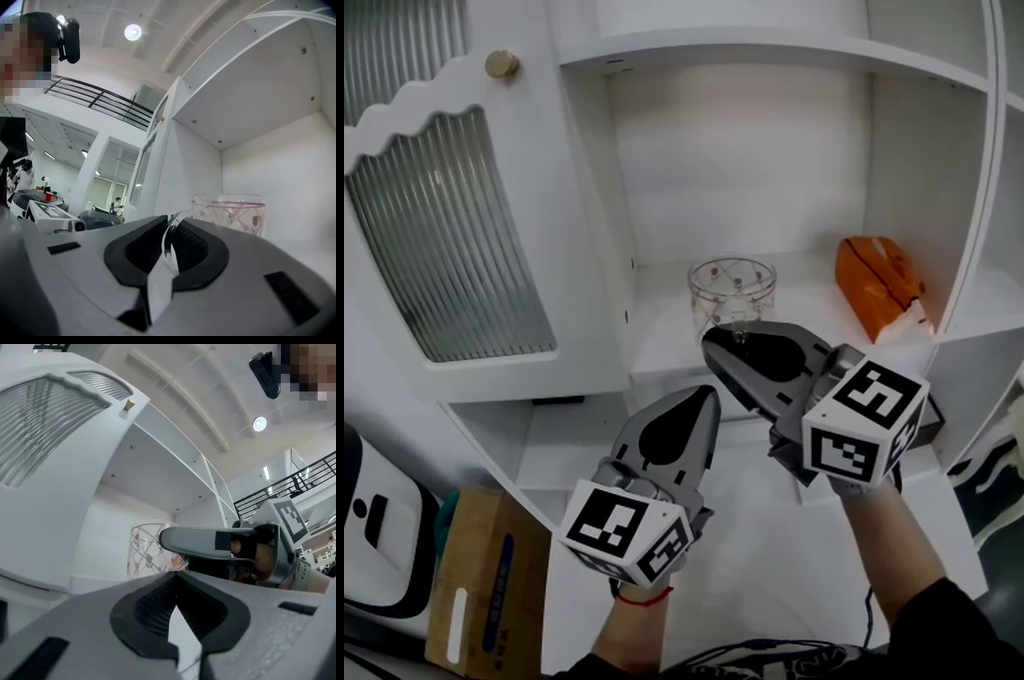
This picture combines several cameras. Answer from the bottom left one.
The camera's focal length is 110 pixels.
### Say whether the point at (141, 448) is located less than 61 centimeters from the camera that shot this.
yes

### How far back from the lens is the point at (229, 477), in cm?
roughly 438.7 centimeters

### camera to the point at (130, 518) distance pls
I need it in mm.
roughly 414 millimeters

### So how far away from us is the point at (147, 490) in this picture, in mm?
roughly 431 millimeters

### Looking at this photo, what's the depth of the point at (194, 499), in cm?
roughly 48.3 centimeters

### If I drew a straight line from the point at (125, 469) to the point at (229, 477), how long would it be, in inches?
roughly 198.4 inches

